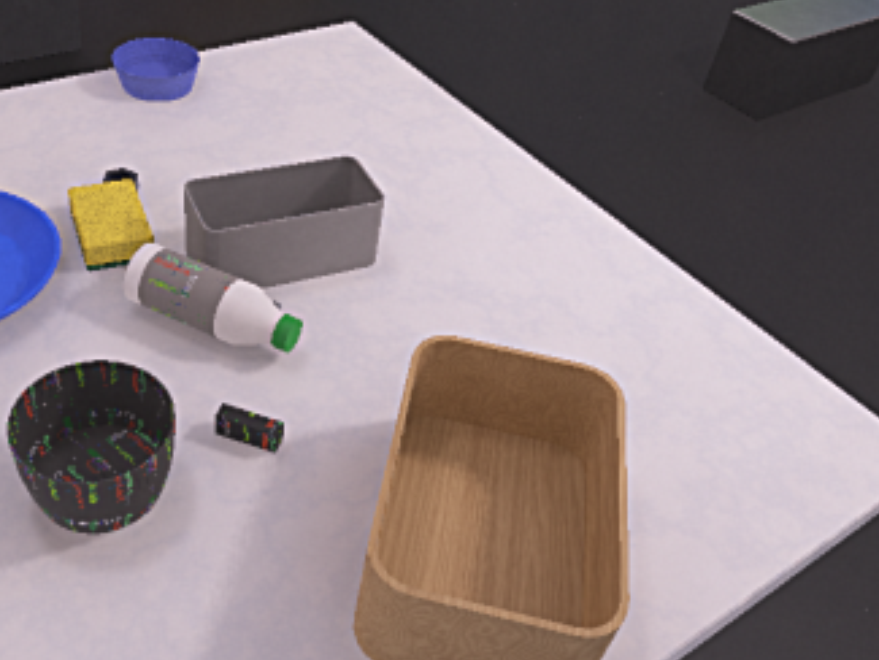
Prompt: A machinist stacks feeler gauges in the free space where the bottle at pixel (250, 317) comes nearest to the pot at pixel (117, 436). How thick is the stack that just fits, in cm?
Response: ~10.2 cm

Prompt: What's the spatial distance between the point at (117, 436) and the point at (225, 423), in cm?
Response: ~8.1 cm

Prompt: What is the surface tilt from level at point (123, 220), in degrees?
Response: ~0 degrees

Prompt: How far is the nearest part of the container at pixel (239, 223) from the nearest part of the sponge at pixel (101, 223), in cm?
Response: ~3.0 cm

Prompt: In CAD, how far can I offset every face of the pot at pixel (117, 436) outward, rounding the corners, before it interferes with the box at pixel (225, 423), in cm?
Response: ~4.0 cm

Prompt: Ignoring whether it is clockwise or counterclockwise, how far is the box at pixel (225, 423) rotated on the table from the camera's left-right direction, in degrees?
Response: ~14 degrees

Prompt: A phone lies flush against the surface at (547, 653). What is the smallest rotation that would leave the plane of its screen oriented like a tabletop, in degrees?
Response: ~90 degrees

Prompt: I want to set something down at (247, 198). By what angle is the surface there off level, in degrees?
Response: ~90 degrees

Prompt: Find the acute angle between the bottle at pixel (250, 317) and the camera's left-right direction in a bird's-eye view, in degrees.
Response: ~22 degrees

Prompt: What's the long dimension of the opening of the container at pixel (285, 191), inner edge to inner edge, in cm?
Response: ~16.6 cm

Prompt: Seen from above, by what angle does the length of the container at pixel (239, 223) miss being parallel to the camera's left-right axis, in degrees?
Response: ~28 degrees

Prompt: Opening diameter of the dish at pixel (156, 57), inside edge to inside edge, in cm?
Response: ~9.8 cm

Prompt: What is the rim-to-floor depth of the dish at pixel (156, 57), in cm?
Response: ~2.9 cm

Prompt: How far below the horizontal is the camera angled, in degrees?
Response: ~42 degrees

